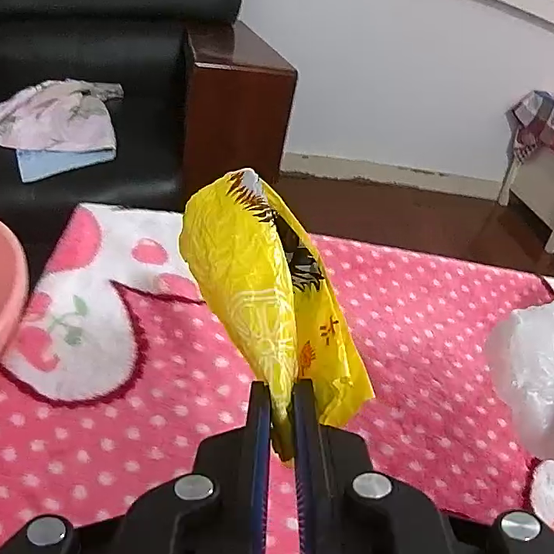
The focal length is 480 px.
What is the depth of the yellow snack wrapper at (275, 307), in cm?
13.7
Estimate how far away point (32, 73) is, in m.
1.023
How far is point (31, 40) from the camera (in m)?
1.001
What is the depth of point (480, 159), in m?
1.816
